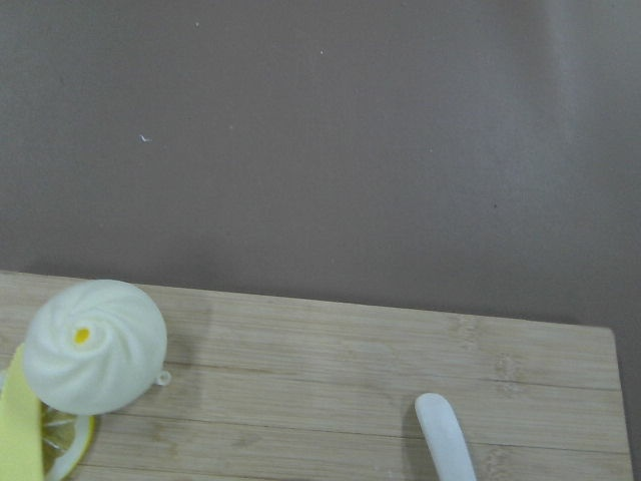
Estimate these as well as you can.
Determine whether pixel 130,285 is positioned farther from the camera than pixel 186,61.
nope

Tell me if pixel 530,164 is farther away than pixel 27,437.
yep

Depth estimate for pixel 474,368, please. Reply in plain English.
Estimated at 24.1 cm.

